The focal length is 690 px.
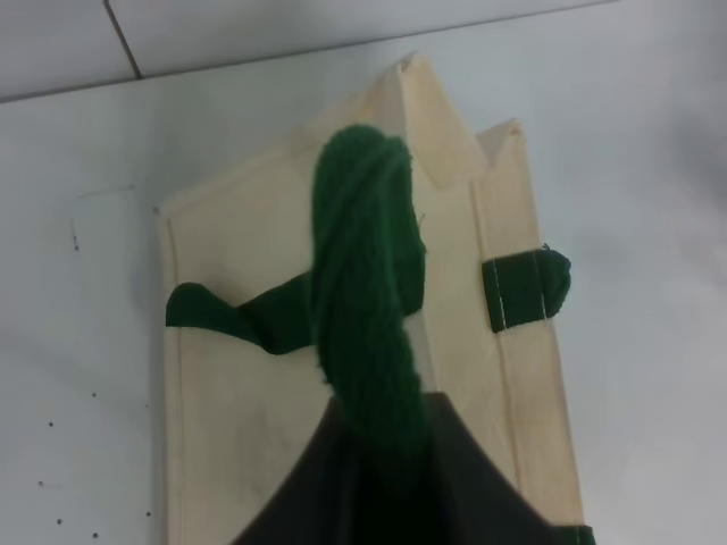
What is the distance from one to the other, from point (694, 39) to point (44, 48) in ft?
1.51

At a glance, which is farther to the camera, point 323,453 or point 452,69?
point 452,69

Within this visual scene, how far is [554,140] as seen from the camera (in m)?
0.50

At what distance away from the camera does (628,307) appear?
48.3 centimetres

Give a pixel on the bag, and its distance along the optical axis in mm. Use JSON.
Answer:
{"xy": [250, 399], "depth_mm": 442}

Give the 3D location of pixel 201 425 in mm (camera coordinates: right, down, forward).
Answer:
(-107, 94, 440)

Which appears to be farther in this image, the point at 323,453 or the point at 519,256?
the point at 519,256

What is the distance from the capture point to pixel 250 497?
42.7cm

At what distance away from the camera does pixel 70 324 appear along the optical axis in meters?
0.45

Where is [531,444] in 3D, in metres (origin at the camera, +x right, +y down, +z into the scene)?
(0.103, 0.108, 0.444)

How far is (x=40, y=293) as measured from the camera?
453mm

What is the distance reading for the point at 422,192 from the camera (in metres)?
0.47

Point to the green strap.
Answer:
(370, 307)

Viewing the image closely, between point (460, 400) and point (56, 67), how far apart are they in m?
0.34

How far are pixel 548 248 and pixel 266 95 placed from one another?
22.6 cm

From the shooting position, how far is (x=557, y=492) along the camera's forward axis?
443mm

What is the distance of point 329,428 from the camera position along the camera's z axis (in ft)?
0.34

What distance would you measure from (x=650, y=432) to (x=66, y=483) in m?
0.38
